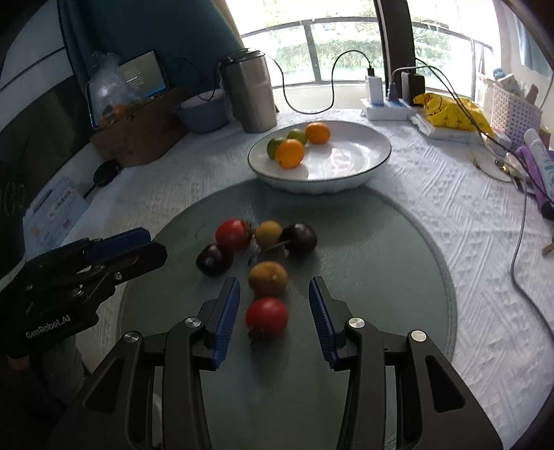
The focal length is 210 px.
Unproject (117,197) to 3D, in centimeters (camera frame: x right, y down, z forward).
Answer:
(-32.5, -5.9, 35.5)

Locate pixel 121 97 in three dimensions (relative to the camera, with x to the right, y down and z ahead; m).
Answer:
(-0.361, -0.305, 0.336)

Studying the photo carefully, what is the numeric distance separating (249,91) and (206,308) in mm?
363

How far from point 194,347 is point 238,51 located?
0.440 meters

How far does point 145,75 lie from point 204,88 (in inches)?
7.18

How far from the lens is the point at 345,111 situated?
38.7cm

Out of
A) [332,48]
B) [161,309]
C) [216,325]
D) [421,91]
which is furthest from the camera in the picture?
[332,48]

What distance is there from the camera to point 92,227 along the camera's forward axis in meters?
0.309

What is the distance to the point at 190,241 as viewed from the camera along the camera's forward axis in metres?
0.218

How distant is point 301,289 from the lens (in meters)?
0.153

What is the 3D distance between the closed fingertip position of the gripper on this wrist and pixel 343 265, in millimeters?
61

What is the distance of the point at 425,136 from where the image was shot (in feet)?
0.854

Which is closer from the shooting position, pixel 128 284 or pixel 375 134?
pixel 128 284

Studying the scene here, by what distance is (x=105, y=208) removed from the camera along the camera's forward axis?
342mm

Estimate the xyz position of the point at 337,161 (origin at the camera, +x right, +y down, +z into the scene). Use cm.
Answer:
(8.0, -8.1, 24.9)

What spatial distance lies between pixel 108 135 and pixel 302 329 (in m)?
0.576

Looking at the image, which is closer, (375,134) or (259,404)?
(259,404)

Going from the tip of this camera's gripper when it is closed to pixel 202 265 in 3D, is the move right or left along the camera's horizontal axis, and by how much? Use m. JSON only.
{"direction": "left", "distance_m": 0.060}

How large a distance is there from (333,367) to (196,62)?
0.680 m

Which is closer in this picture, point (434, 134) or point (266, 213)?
point (266, 213)

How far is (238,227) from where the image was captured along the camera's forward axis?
7.05 inches

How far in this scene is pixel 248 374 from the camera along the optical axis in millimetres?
116

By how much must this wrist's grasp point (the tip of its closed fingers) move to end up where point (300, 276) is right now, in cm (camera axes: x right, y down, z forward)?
(1.9, 0.2, 3.2)

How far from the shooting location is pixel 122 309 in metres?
0.174

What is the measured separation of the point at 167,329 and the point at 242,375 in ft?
0.258

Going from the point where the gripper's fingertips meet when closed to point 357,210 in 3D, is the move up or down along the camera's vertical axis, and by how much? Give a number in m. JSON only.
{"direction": "up", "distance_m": 0.051}

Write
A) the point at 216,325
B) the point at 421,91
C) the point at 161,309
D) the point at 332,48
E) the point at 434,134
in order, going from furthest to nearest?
the point at 332,48
the point at 421,91
the point at 434,134
the point at 161,309
the point at 216,325
